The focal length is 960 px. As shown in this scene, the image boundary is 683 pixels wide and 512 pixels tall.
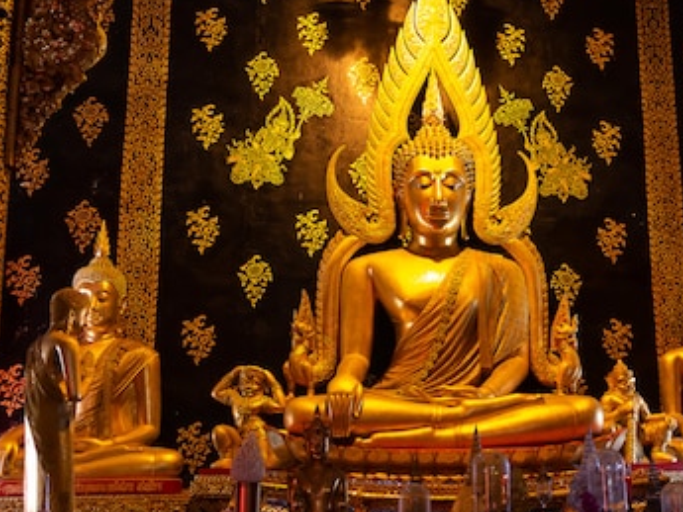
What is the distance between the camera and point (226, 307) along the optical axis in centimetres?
629

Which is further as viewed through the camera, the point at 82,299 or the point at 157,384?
the point at 157,384

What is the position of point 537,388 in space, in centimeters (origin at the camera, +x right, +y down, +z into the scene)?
(127, 86, 613)

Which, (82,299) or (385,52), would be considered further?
(385,52)

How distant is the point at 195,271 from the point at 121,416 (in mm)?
1065

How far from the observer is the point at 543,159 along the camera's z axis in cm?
658

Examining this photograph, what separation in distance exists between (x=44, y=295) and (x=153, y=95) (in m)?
1.49

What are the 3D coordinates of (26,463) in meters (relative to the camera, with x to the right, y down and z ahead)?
(-1.34, 0.89, 4.24)

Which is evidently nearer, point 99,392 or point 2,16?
point 2,16

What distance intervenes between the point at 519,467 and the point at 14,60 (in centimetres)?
304

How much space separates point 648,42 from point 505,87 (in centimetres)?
110

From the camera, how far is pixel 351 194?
6.53m

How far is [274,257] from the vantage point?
21.0 feet

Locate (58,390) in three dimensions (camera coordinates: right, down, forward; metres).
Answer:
(-1.15, 0.55, 4.04)

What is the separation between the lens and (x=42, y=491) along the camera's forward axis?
424 centimetres

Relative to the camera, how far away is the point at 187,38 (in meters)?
6.75

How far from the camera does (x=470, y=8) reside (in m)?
6.93

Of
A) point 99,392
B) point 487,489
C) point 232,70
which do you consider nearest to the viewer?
point 487,489

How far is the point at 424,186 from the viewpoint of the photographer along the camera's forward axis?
608 cm

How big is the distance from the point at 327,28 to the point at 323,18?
8 cm

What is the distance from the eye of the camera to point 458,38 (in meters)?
6.40

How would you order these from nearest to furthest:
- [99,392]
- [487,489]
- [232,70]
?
[487,489] < [99,392] < [232,70]

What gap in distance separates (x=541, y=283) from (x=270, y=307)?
177 centimetres
